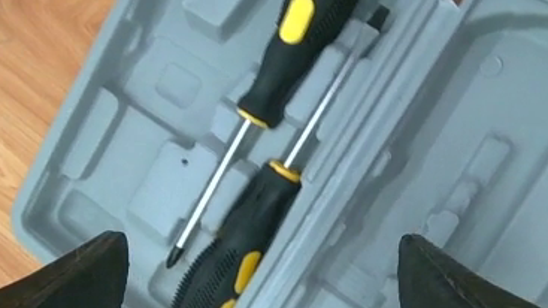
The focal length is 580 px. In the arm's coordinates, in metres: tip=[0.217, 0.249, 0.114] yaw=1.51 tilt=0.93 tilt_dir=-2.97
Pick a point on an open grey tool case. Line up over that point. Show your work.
Open grey tool case: at (529, 207)
Spot straight below the gripper: (327, 229)
Gap right in the picture ~ 0.074 m
Gap up in the picture ~ 0.008 m
Picture right, in the arm's axes = (cos(yaw), sin(yaw)) = (cos(1.51), sin(1.51)) = (0.061, 0.998)
Picture up, in the arm's axes = (-sin(yaw), cos(yaw)) = (-0.998, 0.061)
Move = gap right * picture right + gap up * picture up = 0.074 * (0.061, 0.998) + 0.008 * (-0.998, 0.061) = (-0.003, 0.074) m
Target = tip + move = (0.217, 0.249) + (-0.003, 0.074) = (0.214, 0.323) m
Length of the move = sqrt((-0.003)**2 + 0.074**2) = 0.074 m
Already lined up (within 0.02 m)? 0.074 >= 0.02, so no
